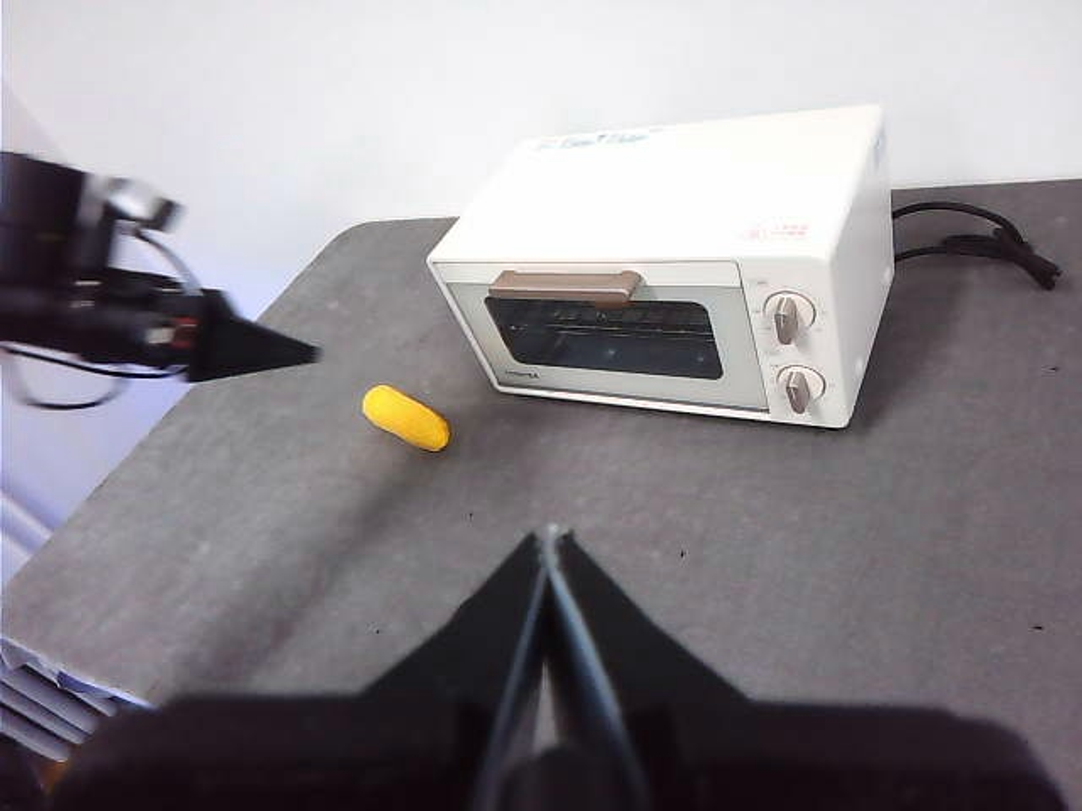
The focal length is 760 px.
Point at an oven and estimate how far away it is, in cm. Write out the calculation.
Location: (677, 188)
Edge pixels: (449, 304), (893, 264)
Size in the image = √((893 − 449)² + (304 − 264)²) = 446 px
True size ≈ 41.2 cm
Depth = focal length × true size ÷ size in the image = 760 × 41.2 ÷ 446 = 70.2 cm
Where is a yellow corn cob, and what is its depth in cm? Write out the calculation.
Location: (408, 418)
Edge pixels: (397, 436), (417, 399)
Size in the image = √((417 − 397)² + (436 − 399)²) = 42 px
True size ≈ 4.5 cm
Depth = focal length × true size ÷ size in the image = 760 × 4.5 ÷ 42 = 81.4 cm
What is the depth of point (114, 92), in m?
1.253
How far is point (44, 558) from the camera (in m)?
0.887
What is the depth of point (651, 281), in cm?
60.0
